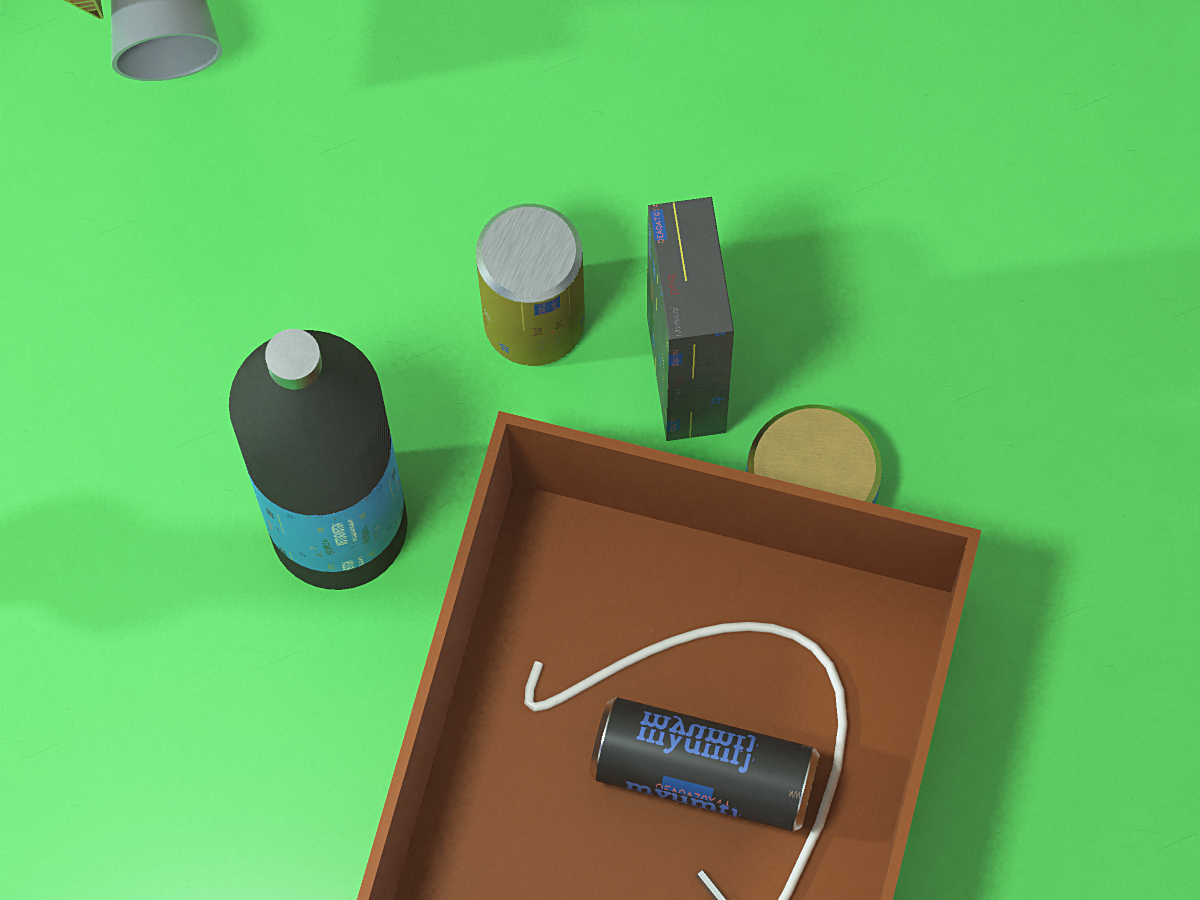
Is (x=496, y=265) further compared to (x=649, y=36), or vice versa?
(x=649, y=36)

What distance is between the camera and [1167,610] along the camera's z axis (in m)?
2.159

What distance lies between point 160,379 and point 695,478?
0.373 m

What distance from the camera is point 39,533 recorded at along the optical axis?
7.160 ft

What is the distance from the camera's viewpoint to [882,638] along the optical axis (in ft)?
7.059

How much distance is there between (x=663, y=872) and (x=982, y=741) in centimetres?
21.6

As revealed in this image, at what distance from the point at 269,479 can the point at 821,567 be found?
15.20 inches

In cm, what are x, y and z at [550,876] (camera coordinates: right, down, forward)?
(-3.0, 26.2, 210.5)

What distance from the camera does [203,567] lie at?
2.174 m

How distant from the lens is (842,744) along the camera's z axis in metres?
2.124

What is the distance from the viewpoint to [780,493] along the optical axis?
6.773 feet

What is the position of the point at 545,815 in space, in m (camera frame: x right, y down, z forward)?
(-0.034, 0.226, 2.117)

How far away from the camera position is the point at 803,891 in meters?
2.100

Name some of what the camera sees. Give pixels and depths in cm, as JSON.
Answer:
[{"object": "can", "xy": [704, 764], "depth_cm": 207.3}]

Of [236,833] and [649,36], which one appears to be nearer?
[236,833]

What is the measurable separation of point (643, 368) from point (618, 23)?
246 millimetres

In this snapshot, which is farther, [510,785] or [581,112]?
[581,112]

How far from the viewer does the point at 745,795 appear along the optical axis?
2.073m
